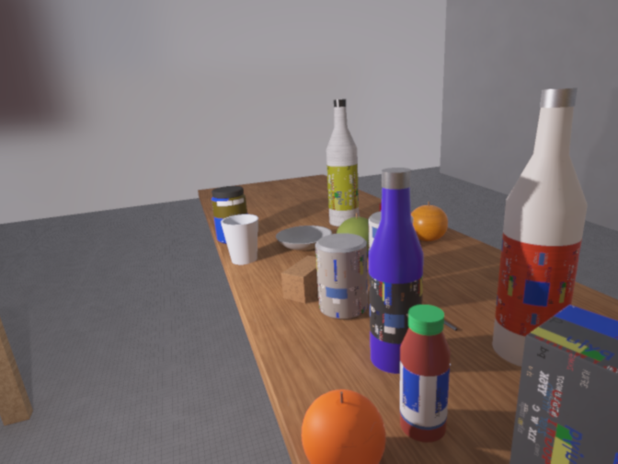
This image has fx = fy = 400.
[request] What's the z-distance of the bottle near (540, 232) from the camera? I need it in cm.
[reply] 40.4cm.
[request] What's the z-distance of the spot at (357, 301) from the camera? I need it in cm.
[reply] 57.0cm.
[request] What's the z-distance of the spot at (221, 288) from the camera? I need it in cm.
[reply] 243.3cm.
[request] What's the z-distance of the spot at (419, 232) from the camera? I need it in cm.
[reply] 83.1cm.
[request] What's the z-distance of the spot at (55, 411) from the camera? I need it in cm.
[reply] 151.6cm.
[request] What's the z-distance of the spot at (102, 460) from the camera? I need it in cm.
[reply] 128.9cm.
